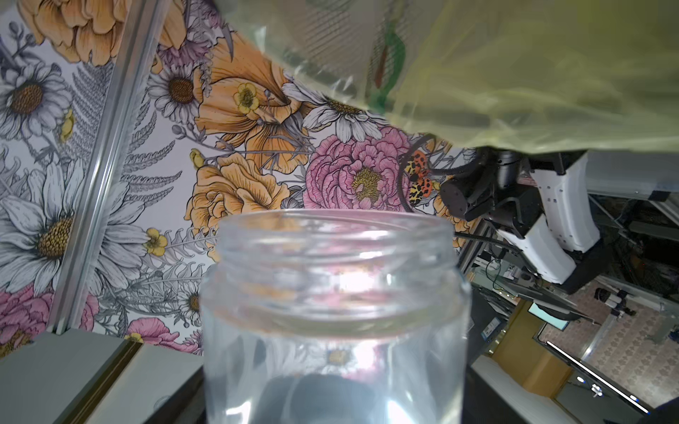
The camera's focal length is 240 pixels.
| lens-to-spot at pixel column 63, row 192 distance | 46 centimetres |
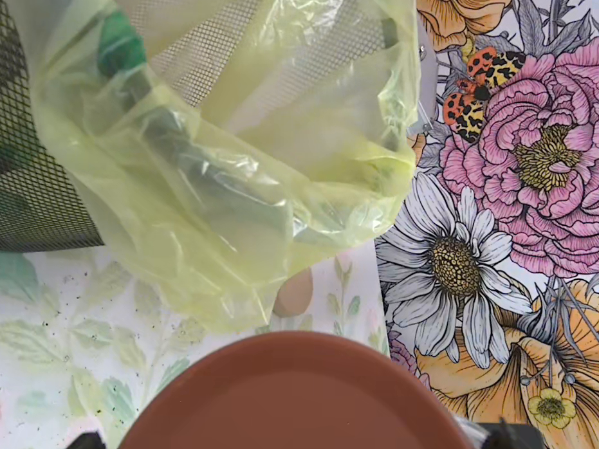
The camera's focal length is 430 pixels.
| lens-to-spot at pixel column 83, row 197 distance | 13 centimetres |
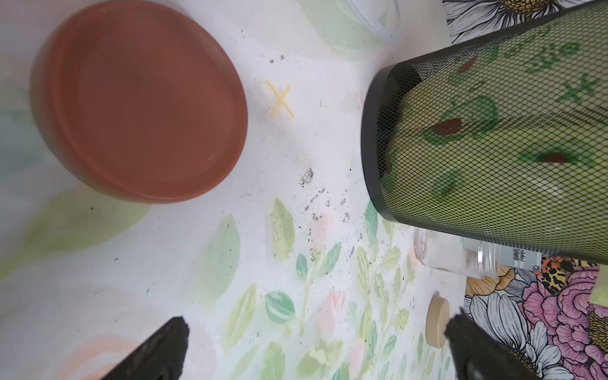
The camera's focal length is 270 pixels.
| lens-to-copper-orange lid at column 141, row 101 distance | 11 centimetres |
